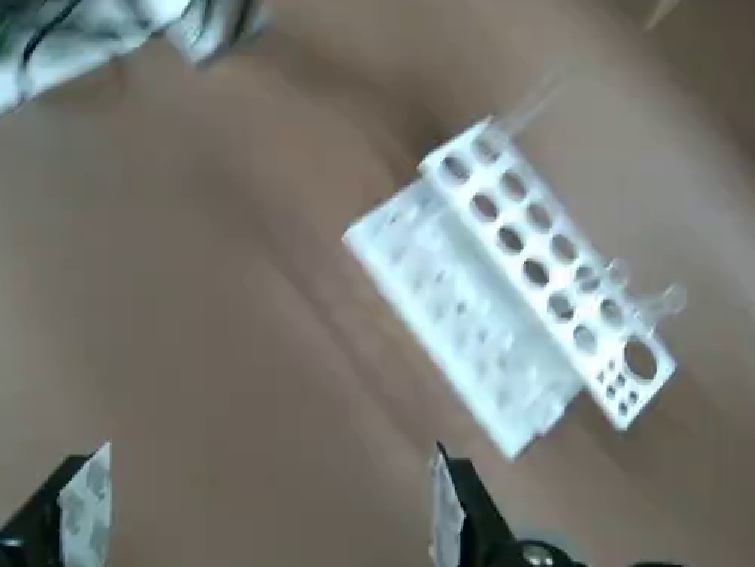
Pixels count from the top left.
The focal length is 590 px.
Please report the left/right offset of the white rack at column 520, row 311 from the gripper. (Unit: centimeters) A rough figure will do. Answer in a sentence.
I need to move sideways to line up with the white rack at column 520, row 311, and the move is 19 cm right.
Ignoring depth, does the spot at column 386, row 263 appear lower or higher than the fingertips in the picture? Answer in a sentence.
The spot at column 386, row 263 is higher in the picture.
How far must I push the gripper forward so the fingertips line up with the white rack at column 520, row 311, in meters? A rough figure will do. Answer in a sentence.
The forward offset of the white rack at column 520, row 311 from the gripper's fingertips along the approach axis is 0.34 m.
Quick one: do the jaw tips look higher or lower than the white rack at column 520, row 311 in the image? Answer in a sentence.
In the image, the jaw tips appear lower than the white rack at column 520, row 311.
